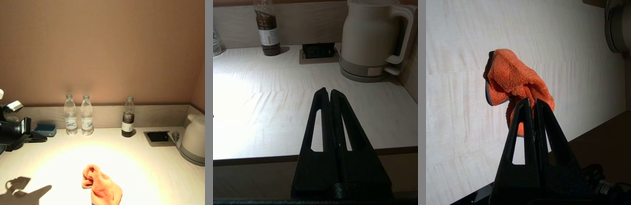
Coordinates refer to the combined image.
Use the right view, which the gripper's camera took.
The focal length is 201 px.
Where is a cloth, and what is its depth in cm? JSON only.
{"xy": [513, 76], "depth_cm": 30.7}
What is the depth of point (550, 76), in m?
0.460
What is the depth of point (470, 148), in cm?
32.8
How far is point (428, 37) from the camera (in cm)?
27.6
